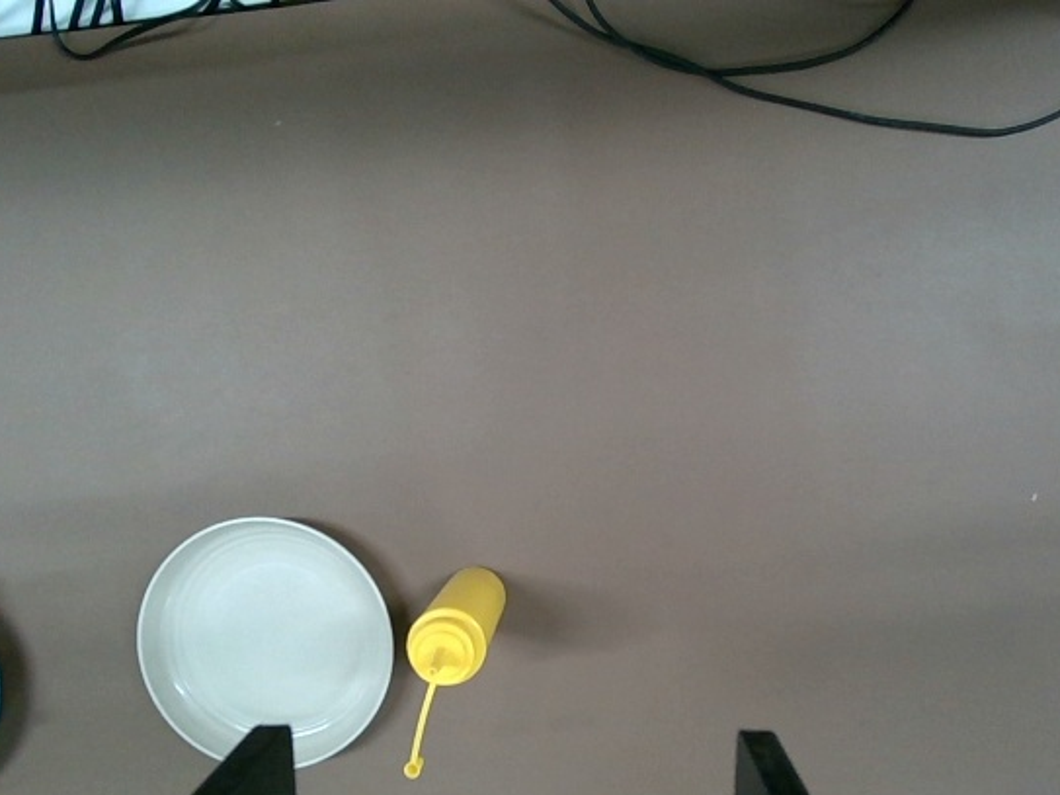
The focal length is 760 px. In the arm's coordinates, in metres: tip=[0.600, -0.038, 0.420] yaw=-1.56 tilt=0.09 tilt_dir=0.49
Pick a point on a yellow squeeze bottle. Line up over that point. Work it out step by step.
Yellow squeeze bottle: at (451, 635)
Going straight down, the gripper lands at: (573, 527)
Error right in the picture ≈ -0.069 m
Error up in the picture ≈ -0.047 m
Picture right, in the arm's axes = (cos(yaw), sin(yaw)) = (cos(-1.56), sin(-1.56)) = (0.011, -1.000)
Picture up, in the arm's axes = (-sin(yaw), cos(yaw)) = (1.000, 0.011)
Move = error right × picture right + error up × picture up = -0.069 × (0.011, -1.000) + (-0.047) × (1.000, 0.011) = (-0.048, 0.068) m
New position = tip + move = (0.600, -0.038) + (-0.048, 0.068) = (0.552, 0.030) m
Length of the move = √((-0.048)² + 0.068²) = 0.083 m
Lined up to begin with (within 0.02 m)? 0.083 ≥ 0.02, so no
